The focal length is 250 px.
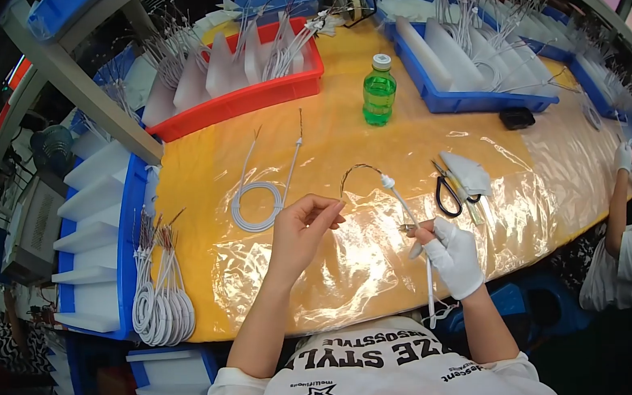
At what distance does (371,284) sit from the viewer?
0.375m

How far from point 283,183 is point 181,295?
28.6 centimetres

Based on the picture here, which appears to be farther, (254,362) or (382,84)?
(382,84)

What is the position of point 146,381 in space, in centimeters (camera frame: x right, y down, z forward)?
(-61.5, 62.0, 54.1)

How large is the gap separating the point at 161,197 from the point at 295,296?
369 mm

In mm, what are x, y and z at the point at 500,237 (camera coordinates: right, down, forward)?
(344, 68, 371)

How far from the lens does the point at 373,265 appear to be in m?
0.385

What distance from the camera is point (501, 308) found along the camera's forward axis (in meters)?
0.531

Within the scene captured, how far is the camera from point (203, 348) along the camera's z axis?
0.529m

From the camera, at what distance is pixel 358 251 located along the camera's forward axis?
39.9cm

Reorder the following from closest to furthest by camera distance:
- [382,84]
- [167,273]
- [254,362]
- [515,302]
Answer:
[254,362], [167,273], [382,84], [515,302]

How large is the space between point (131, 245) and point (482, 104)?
0.817 meters

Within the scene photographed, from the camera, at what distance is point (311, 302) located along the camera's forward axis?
0.382m

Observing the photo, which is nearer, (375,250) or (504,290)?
(375,250)

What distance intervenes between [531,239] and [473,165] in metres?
0.196

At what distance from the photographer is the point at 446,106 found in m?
0.455

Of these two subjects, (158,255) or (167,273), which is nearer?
(167,273)

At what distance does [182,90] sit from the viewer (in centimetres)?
46.3

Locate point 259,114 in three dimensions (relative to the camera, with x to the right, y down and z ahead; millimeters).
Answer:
(-126, -187, 528)

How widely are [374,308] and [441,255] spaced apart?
159mm

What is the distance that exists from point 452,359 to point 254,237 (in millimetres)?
363

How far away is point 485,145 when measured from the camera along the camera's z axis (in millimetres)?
447

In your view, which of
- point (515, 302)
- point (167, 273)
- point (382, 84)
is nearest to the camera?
point (167, 273)
